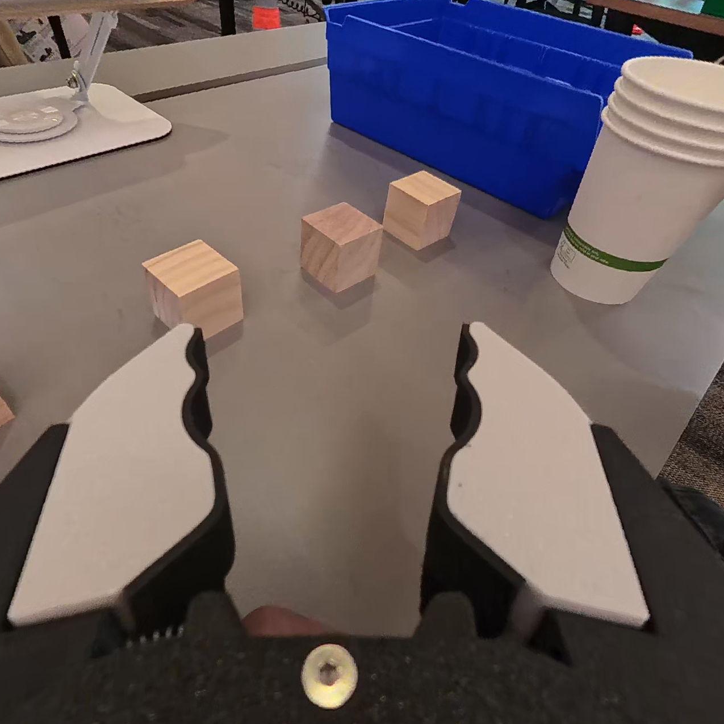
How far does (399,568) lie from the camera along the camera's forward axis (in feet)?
0.64

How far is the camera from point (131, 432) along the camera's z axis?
0.275 feet

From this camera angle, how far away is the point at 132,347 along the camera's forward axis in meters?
0.26

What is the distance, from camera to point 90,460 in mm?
78

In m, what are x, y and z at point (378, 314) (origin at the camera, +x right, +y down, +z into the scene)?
(0.009, -0.031, 0.301)

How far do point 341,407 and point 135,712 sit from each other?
0.20m

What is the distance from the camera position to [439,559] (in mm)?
77

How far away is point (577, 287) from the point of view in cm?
33.5

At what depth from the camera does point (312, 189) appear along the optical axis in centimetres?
40.2

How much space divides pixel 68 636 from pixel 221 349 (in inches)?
8.62

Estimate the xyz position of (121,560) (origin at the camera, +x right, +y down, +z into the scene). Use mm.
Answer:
(-34, 28, 63)

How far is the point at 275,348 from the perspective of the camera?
0.27 metres

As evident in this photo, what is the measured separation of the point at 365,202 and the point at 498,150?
0.12m

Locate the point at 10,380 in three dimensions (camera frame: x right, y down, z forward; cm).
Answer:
(-18.7, 1.0, 23.1)

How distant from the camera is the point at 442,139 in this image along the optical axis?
0.42 meters
